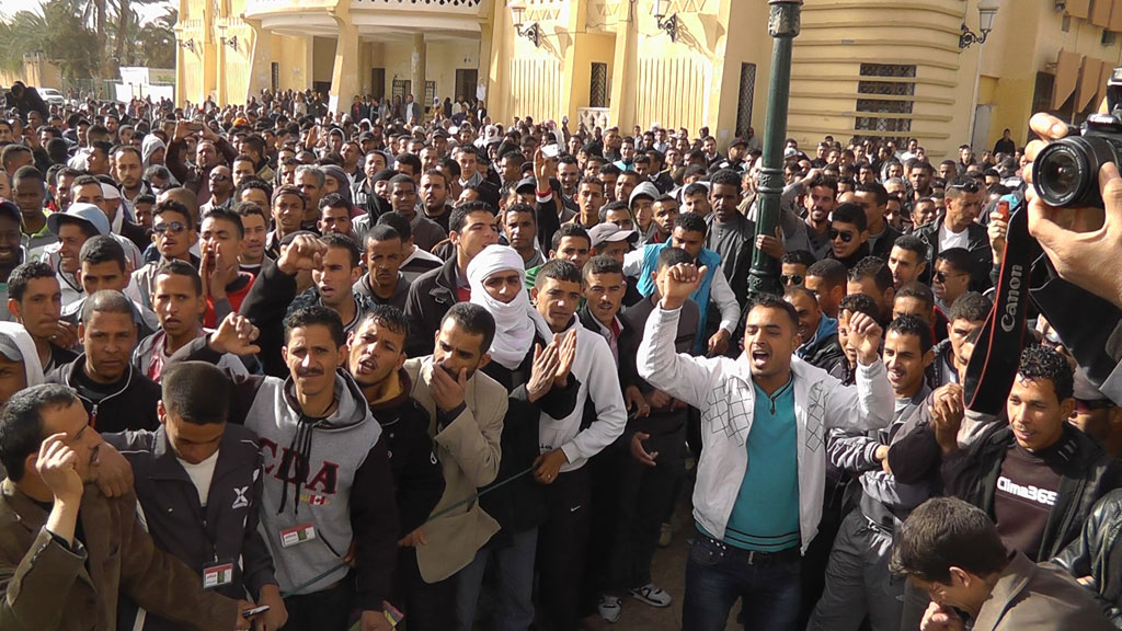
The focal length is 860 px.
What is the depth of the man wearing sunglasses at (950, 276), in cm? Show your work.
Opposite edges: (957, 247), (946, 313)
Physical span ≈ 40.5 cm
Span in pixels = √((957 − 946)² + (313 − 247)²) = 67 px
Depth = focal length × physical span ÷ span in pixels = 860 × 40.5 ÷ 67 = 519.9 cm
